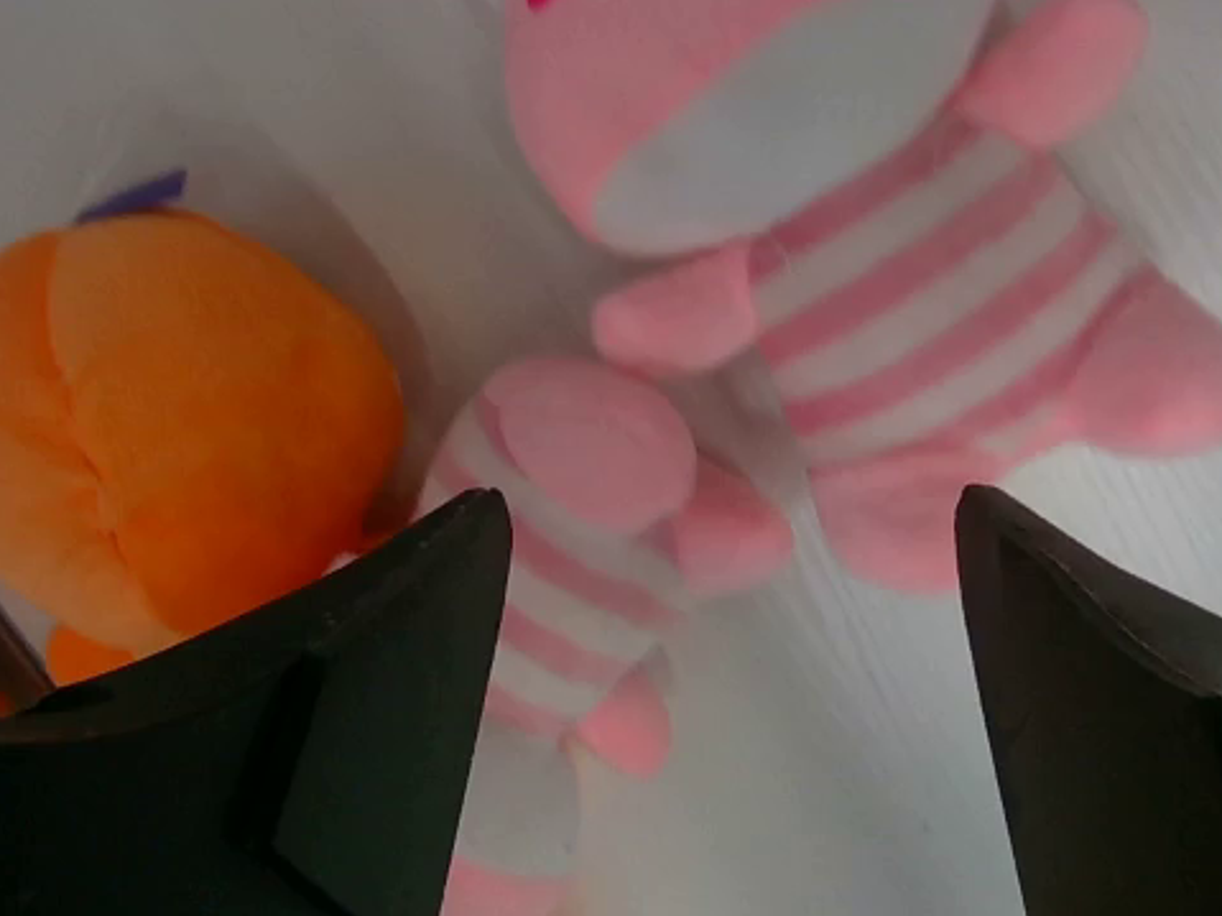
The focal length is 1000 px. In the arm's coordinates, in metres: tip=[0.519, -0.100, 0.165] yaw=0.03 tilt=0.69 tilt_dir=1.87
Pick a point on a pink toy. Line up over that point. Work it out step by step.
Pink toy: at (764, 98)
Going straight down, the gripper lands at: (806, 401)
Offset right in the picture ~ -0.005 m
Offset up in the picture ~ 0.064 m
Picture right, in the arm's axes = (cos(yaw), sin(yaw)) = (cos(0.03), sin(0.03)) = (1.000, 0.030)
Picture up, in the arm's axes = (-sin(yaw), cos(yaw)) = (-0.030, 1.000)
Move = offset right * picture right + offset up * picture up = -0.005 * (1.000, 0.030) + 0.064 * (-0.030, 1.000) = (-0.007, 0.064) m
New position = tip + move = (0.519, -0.100) + (-0.007, 0.064) = (0.512, -0.036) m
Length of the move = sqrt((-0.007)**2 + 0.064**2) = 0.064 m
Already lined up (within 0.02 m)? 0.064 >= 0.02, so no
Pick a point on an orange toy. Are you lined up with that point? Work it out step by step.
Orange toy: at (161, 422)
Going straight down, the gripper lands at: (806, 401)
Offset right in the picture ~ -0.148 m
Offset up in the picture ~ -0.006 m
Picture right, in the arm's axes = (cos(yaw), sin(yaw)) = (cos(0.03), sin(0.03)) = (1.000, 0.030)
Picture up, in the arm's axes = (-sin(yaw), cos(yaw)) = (-0.030, 1.000)
Move = offset right * picture right + offset up * picture up = -0.148 * (1.000, 0.030) + (-0.006) * (-0.030, 1.000) = (-0.148, -0.010) m
New position = tip + move = (0.519, -0.100) + (-0.148, -0.010) = (0.371, -0.110) m
Length of the move = sqrt((-0.148)**2 + (-0.010)**2) = 0.148 m
Lined up (within 0.02 m)? 0.148 >= 0.02, so no
